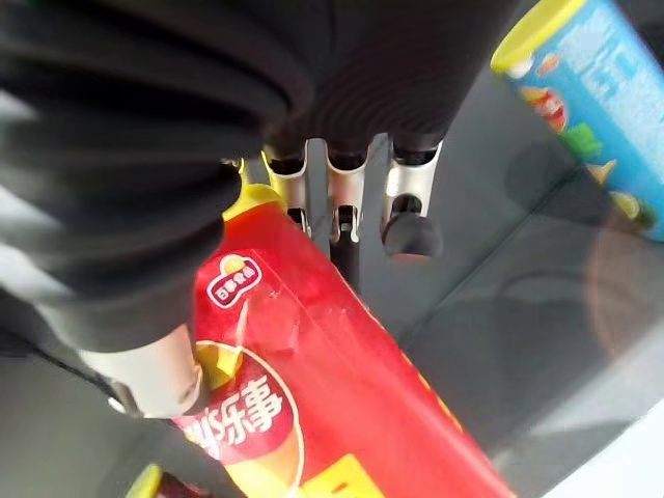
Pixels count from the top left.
closer one? pixel (427, 222) / pixel (411, 98)
Answer:
pixel (411, 98)
Tell me the distance from the viewpoint to pixel (276, 18). Measure in m.
Answer:
0.047 meters
Less than 0.046 meters from the camera: is that where pixel (426, 119) is? Answer yes or no.
Answer:
no
Can you tell how far pixel (125, 402) is from the camera? Measure in m.
Answer:
0.082 meters
I'd like to know the distance between pixel (427, 222) and pixel (125, 402). Measure in m.
Answer:
0.115 meters
Pixel (297, 282) vs pixel (405, 70): is the first one nearer the camera? Answer yes or no.
Answer:
no
How far are pixel (411, 98) and pixel (276, 18) from each other? Measure in m.
Answer:
0.042 meters
